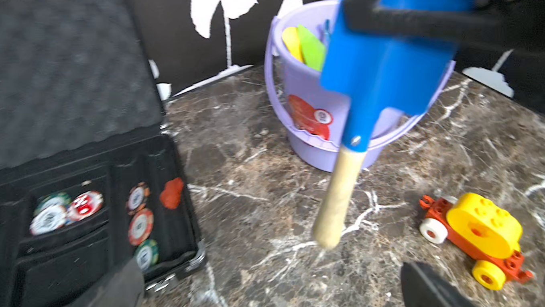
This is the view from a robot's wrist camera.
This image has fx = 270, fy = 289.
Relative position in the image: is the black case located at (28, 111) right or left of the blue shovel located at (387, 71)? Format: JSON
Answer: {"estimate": "left"}
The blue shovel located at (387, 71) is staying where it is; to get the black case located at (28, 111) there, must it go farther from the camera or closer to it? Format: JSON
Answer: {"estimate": "closer"}
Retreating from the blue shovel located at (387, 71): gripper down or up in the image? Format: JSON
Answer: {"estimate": "down"}
